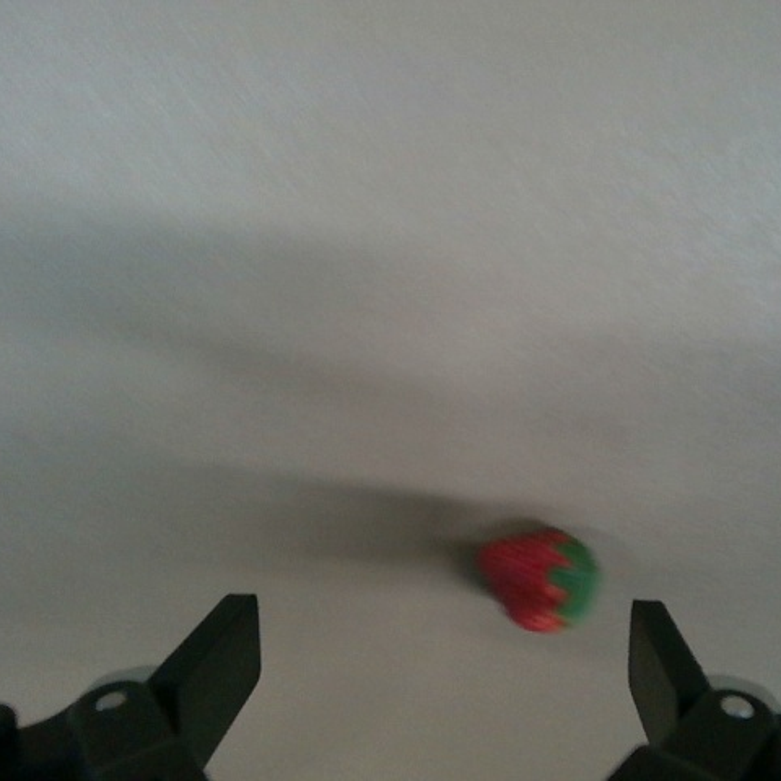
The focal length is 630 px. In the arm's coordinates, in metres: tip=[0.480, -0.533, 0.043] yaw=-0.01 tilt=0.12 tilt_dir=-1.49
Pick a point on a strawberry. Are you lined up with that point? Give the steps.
Strawberry: at (542, 576)
Spot straight below the gripper: (452, 554)
Gap right in the picture ≈ 0.028 m
Gap up in the picture ≈ 0.003 m
Picture right, in the arm's axes = (cos(yaw), sin(yaw)) = (cos(-0.01), sin(-0.01)) = (1.000, -0.010)
Picture up, in the arm's axes = (-sin(yaw), cos(yaw)) = (0.010, 1.000)
Move = gap right · picture right + gap up · picture up = 0.028 · (1.000, -0.010) + 0.003 · (0.010, 1.000) = (0.028, 0.003) m
Target = tip + move = (0.480, -0.533) + (0.028, 0.003) = (0.508, -0.530) m
Distance to move = √(0.028² + 0.003²) = 0.028 m
Lined up (within 0.02 m)? 0.028 ≥ 0.02, so no
